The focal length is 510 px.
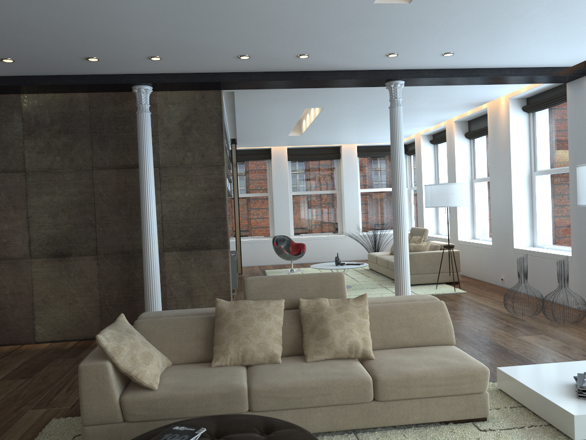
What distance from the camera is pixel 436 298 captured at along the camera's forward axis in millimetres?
4026

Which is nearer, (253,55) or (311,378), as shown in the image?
(311,378)

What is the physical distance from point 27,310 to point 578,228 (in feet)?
22.2

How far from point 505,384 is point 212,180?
385 centimetres

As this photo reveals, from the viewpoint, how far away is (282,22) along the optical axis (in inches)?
165

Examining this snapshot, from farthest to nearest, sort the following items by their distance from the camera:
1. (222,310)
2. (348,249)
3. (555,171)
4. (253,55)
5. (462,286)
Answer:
(348,249)
(462,286)
(555,171)
(253,55)
(222,310)

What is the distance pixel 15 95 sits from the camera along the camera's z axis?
5849mm

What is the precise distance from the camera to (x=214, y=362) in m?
3.47

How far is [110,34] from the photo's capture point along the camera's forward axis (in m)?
4.32

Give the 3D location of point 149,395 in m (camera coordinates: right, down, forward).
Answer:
(-0.87, 1.06, 3.07)

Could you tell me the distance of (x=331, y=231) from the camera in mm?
13467

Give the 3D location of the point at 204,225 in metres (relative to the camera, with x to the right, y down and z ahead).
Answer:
(-1.07, 0.07, 6.10)

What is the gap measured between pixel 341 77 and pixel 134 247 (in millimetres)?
3129

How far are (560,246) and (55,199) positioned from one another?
265 inches

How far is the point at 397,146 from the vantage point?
6.02m

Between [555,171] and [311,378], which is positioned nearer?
[311,378]

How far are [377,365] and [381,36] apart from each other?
2.96 meters

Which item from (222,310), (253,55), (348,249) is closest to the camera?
(222,310)

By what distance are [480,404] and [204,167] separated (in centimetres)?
404

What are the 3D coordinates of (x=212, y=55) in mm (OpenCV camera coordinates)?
(-803, -1627, 5035)

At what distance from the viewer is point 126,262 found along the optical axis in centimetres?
602

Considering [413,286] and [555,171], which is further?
[413,286]

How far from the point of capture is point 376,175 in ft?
44.6
